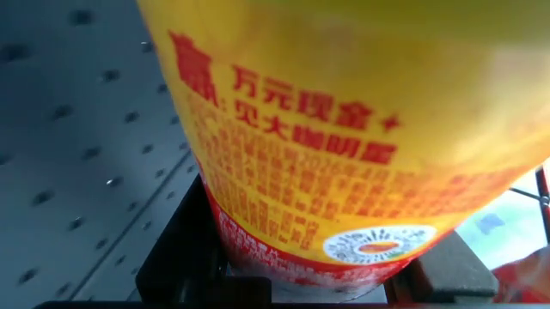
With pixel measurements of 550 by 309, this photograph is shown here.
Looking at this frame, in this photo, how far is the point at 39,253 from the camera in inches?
4.78

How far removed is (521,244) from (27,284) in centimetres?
33.8

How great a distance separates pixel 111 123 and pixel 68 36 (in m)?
0.044

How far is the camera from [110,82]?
0.131m

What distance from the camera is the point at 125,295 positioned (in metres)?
0.187

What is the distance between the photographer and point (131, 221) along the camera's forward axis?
0.172 m

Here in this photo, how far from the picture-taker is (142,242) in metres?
0.188

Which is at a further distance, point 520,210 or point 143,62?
point 520,210

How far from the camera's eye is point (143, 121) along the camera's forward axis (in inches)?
6.23

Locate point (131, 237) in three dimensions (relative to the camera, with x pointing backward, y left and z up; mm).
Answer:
(-175, 88, -49)

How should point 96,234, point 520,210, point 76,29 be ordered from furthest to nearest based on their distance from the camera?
point 520,210, point 96,234, point 76,29

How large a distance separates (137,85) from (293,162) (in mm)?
135

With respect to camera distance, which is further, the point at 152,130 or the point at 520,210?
the point at 520,210

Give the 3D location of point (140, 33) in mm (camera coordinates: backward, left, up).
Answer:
(-136, 64, 61)

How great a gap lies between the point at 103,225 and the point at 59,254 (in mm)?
24

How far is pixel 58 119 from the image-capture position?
0.112m

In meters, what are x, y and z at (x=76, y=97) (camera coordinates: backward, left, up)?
(-0.116, 0.082, 0.026)

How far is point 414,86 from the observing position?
0.030m

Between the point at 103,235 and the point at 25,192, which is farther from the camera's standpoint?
the point at 103,235

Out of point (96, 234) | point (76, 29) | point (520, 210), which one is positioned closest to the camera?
point (76, 29)

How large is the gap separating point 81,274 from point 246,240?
134 millimetres

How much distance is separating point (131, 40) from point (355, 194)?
137 mm

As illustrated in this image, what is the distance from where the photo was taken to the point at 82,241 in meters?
0.142
